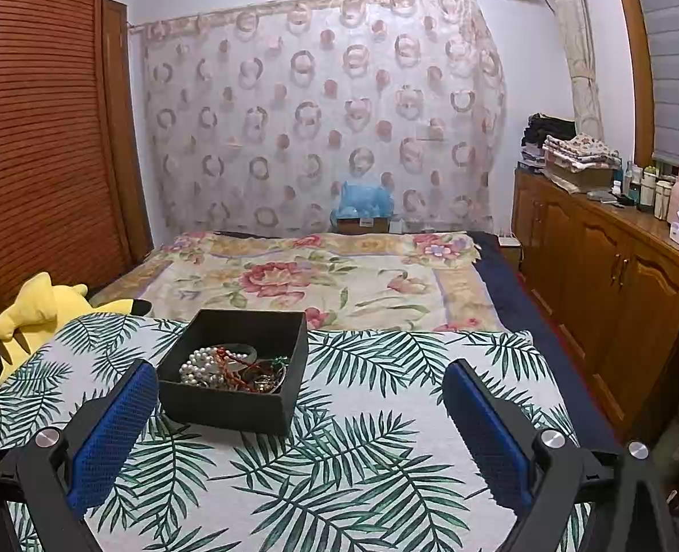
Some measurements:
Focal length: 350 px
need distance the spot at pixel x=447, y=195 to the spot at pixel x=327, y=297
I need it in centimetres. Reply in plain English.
Approximately 133 centimetres.
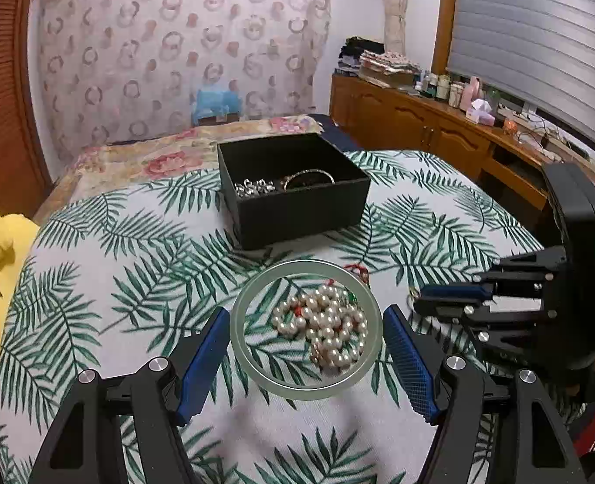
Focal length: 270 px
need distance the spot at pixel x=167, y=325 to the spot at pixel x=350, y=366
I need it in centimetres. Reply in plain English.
Approximately 14 centimetres.
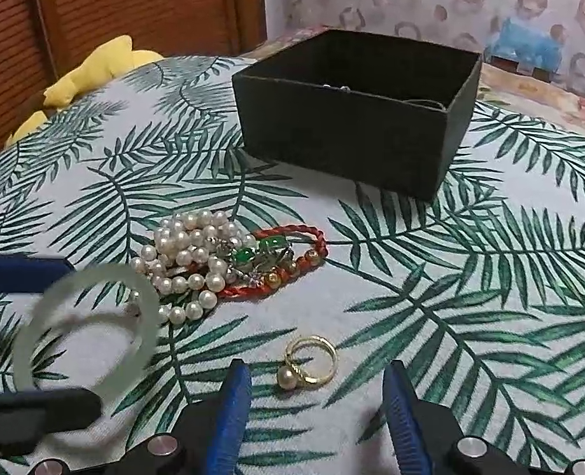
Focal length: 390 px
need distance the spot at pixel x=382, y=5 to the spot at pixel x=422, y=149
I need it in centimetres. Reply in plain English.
Approximately 209 centimetres.
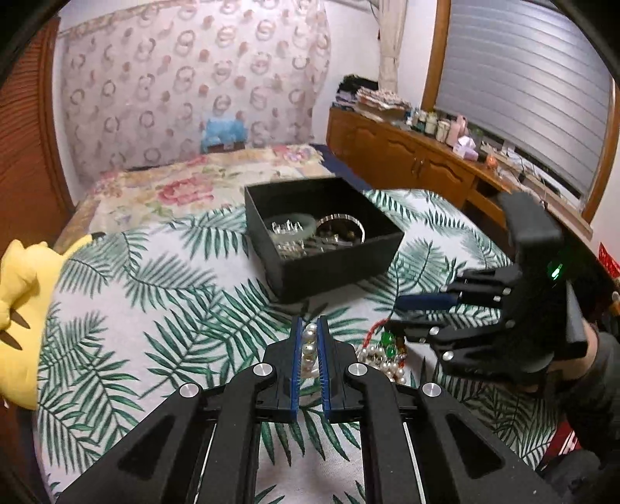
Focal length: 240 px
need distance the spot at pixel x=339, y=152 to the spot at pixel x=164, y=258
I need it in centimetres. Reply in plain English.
Approximately 211 centimetres.
